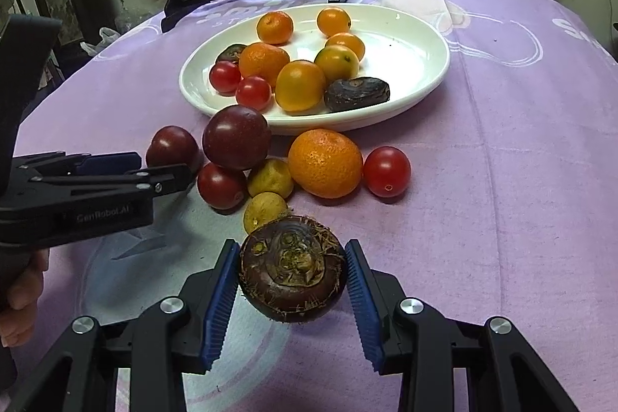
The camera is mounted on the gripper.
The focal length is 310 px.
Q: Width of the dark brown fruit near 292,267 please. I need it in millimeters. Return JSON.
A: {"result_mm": 39}
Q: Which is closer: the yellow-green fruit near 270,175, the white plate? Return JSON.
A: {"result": "yellow-green fruit"}
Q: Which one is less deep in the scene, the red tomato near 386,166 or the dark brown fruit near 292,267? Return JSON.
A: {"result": "dark brown fruit"}
